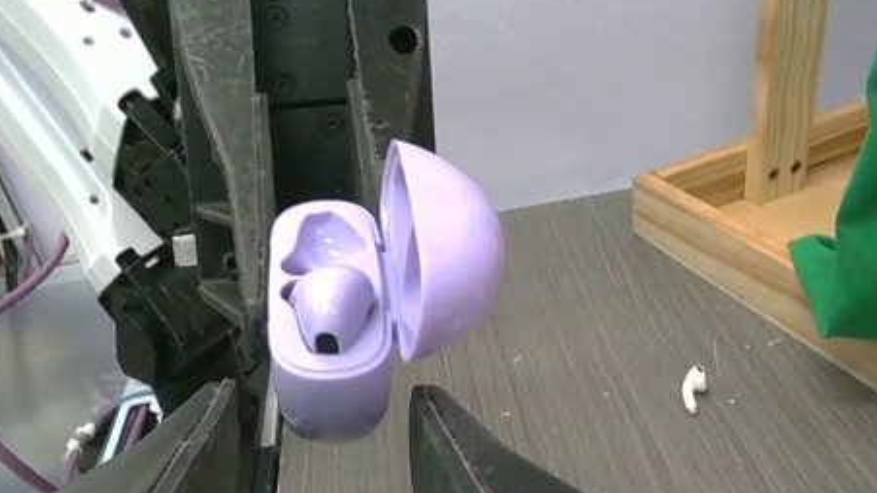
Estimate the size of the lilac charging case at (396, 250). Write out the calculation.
Physical size ≈ 4.7 cm
Edge pixels: (272, 377), (469, 177)
Size in pixels = √((469 - 272)² + (377 - 177)²) = 281 px
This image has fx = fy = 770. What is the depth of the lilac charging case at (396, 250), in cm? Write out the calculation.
Distance = focal length × physical size / size in pixels = 770 × 4.7 / 281 = 12.9 cm
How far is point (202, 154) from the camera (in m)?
0.19
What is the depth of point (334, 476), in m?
0.48
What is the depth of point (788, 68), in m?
0.56
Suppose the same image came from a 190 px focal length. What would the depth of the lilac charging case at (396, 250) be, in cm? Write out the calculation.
Distance = focal length × physical size / size in pixels = 190 × 4.7 / 281 = 3.2 cm
